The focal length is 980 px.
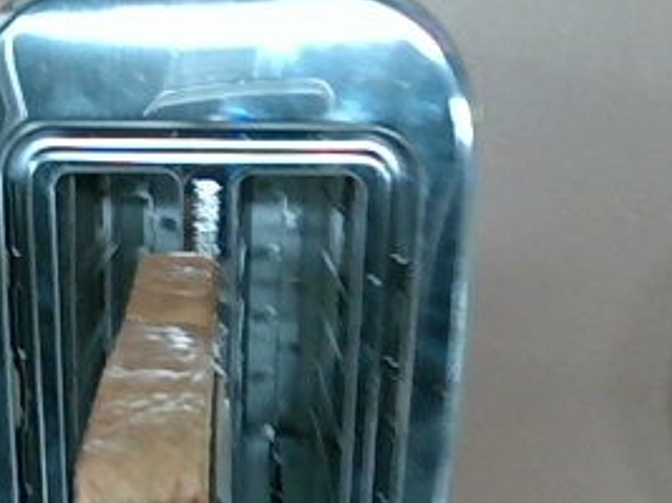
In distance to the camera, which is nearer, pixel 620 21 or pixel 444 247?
pixel 444 247

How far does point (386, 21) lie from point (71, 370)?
5.15 inches

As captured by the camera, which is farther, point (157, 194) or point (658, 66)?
point (658, 66)

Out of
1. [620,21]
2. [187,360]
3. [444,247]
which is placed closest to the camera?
[187,360]

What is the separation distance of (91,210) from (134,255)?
0.018 m

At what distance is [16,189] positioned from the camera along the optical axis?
26.9cm

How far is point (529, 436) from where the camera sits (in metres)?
0.496

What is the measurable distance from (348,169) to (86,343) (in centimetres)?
9.1

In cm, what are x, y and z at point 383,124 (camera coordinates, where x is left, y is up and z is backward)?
(-1.2, 3.4, -27.5)

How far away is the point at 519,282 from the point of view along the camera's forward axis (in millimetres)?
481

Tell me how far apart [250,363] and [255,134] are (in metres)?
0.075

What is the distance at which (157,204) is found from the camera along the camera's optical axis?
28.0 centimetres

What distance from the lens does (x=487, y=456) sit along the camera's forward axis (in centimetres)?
49.7

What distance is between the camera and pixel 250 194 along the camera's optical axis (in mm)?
282

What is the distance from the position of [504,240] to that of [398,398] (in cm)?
19.7

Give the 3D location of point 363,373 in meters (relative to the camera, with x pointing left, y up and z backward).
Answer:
(-0.008, -0.037, -0.293)

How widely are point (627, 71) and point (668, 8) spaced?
30 mm

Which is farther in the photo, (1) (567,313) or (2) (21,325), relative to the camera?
(1) (567,313)

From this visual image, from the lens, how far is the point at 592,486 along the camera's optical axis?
0.505 meters

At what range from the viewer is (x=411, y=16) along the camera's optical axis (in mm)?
273

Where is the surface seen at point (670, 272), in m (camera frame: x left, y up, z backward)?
(-0.155, -0.012, -0.486)

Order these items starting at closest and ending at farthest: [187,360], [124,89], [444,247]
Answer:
[187,360] < [124,89] < [444,247]

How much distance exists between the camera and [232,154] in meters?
0.272
